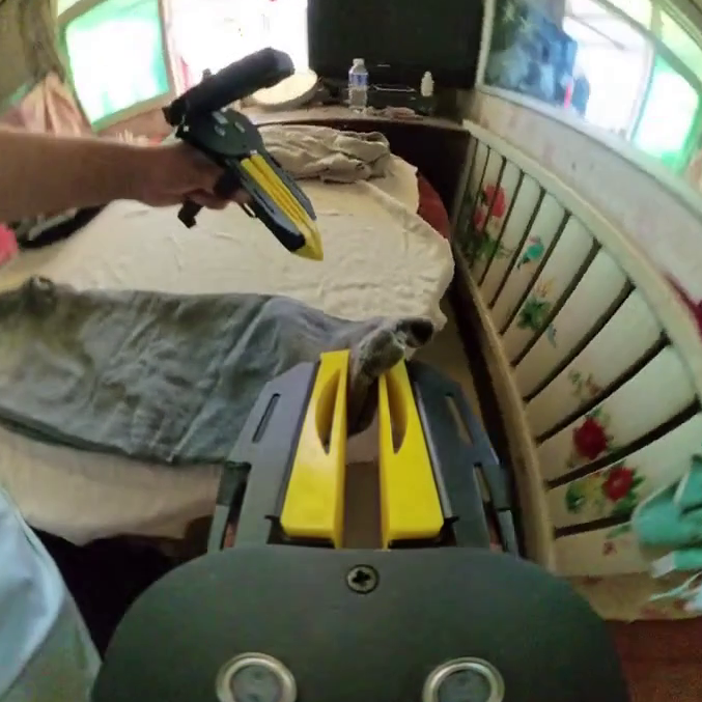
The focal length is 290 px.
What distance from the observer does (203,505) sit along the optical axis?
0.26 meters

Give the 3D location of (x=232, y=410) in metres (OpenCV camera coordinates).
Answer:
(-0.132, 0.065, 0.303)

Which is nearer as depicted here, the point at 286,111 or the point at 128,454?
the point at 128,454

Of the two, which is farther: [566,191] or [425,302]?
[566,191]

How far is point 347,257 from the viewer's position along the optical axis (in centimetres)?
48.4

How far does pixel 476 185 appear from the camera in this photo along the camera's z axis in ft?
3.93

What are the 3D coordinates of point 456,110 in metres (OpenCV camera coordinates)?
(0.599, -1.390, 1.272)

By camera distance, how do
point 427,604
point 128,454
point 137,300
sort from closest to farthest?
point 427,604, point 128,454, point 137,300

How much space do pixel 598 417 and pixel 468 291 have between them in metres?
0.92

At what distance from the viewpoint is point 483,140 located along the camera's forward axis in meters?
1.03

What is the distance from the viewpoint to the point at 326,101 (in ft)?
4.59

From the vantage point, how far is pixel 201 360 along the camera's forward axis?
340 millimetres

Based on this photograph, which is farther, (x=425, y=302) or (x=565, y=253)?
(x=565, y=253)

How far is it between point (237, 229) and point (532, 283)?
901mm

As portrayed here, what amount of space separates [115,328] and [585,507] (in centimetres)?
109.2

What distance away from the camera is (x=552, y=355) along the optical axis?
76.4 centimetres

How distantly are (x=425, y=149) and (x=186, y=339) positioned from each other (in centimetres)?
146.7

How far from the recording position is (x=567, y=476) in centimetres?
64.3

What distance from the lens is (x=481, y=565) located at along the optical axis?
0.04 m

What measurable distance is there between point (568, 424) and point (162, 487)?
925mm

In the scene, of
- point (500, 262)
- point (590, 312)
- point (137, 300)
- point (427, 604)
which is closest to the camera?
point (427, 604)

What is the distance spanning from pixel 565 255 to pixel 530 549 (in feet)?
3.26

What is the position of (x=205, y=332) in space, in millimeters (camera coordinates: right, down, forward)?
(-196, -26, 365)
